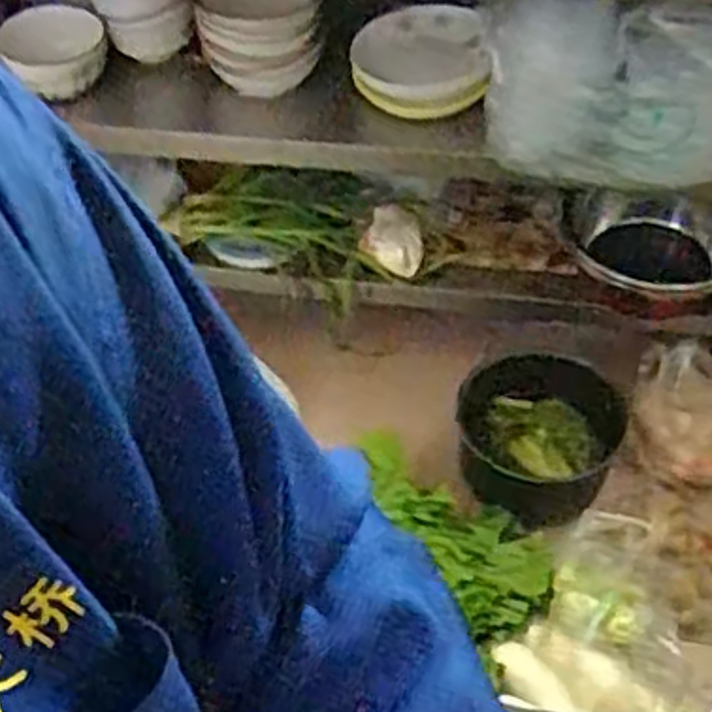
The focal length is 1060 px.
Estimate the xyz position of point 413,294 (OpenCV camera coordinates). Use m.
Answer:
(0.094, -0.099, 1.756)

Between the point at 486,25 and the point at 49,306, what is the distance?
1.29 meters

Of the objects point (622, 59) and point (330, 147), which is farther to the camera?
point (330, 147)

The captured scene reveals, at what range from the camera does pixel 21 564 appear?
255 mm

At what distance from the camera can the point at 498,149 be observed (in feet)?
5.01

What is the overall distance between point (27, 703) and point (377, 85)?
4.452 ft

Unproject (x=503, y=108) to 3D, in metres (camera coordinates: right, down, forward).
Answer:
(0.202, -0.337, 1.477)

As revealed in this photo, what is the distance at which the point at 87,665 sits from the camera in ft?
0.90

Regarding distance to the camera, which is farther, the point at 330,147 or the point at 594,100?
the point at 330,147

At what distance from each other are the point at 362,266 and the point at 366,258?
14 mm

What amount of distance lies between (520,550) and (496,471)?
159mm

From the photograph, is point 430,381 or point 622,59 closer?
point 622,59

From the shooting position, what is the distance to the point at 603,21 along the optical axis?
4.177ft

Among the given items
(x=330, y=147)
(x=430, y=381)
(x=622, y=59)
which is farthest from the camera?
(x=430, y=381)

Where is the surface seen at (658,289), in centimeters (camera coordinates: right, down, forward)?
(44.7, -9.7, 158.7)

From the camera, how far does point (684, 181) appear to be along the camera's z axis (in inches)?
54.97

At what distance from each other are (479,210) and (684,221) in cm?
31.1

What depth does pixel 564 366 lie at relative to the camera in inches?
66.55

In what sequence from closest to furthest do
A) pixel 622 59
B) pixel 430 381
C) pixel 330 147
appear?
pixel 622 59 < pixel 330 147 < pixel 430 381

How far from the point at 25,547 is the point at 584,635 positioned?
126.8 centimetres

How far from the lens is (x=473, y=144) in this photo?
1.55 metres

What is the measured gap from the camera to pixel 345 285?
1.76 m

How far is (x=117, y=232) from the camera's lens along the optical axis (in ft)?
0.93
